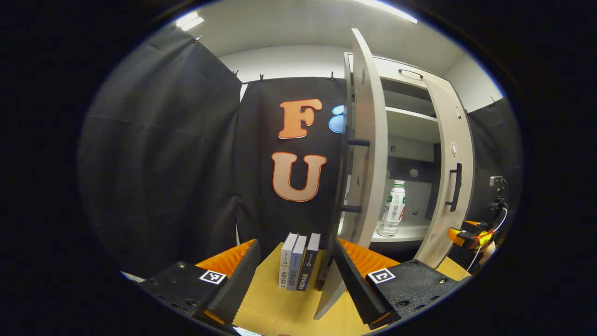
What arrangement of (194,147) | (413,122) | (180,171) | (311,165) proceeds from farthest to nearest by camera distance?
(311,165) > (194,147) > (180,171) > (413,122)

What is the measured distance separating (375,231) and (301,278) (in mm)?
309

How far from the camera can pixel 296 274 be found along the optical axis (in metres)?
0.386

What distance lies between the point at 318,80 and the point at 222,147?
0.833m

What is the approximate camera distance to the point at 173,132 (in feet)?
1.385

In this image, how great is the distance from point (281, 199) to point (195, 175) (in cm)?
50.4

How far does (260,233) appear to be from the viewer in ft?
2.924

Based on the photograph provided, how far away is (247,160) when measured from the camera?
883mm

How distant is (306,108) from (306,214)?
2.416 ft

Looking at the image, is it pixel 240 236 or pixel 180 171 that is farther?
pixel 240 236

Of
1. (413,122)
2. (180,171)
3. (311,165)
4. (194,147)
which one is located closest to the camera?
(413,122)

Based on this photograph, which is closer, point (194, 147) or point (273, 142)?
point (194, 147)

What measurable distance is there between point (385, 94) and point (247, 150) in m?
0.825

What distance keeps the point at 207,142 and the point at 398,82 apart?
2.929 feet

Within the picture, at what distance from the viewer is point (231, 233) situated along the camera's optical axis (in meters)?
0.767

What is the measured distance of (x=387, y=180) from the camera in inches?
23.39

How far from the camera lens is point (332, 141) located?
0.820 meters

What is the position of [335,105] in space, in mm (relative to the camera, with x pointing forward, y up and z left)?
(838, 466, -232)

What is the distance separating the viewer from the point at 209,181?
671mm

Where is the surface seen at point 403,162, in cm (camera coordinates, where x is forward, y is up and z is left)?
(58.0, 4.7, -49.6)

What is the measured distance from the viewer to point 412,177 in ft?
1.847

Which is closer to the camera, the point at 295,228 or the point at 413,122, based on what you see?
the point at 413,122

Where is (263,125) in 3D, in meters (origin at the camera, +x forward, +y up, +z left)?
(0.912, 0.337, 0.224)
